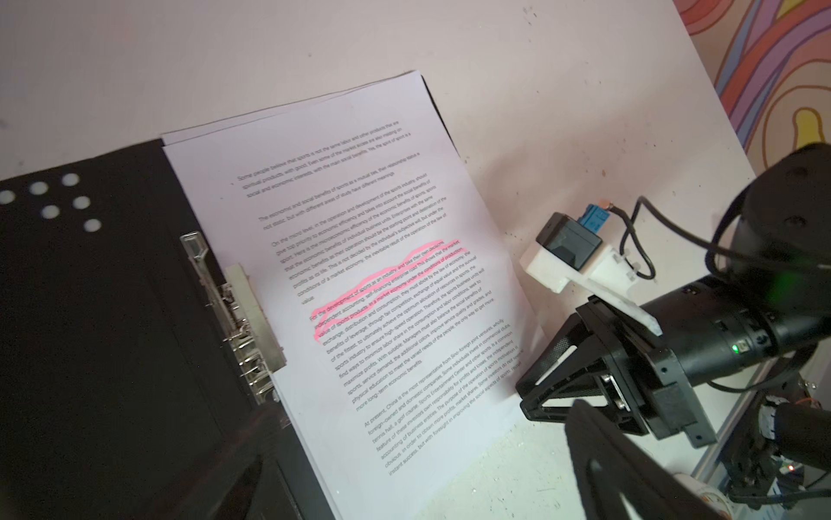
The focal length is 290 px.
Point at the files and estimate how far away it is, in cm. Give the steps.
Location: (381, 269)
Endpoints: (291, 104), (462, 469)
Size in pixels = √((462 − 291)² + (469 − 104)²) = 403 px
Real size ≈ 30.7 cm
Distance from the camera = focal length × real size ÷ size in pixels = 290 × 30.7 ÷ 403 = 22.1 cm
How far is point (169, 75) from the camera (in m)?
0.208
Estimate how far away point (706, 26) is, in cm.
47.7
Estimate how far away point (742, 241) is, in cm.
17.2
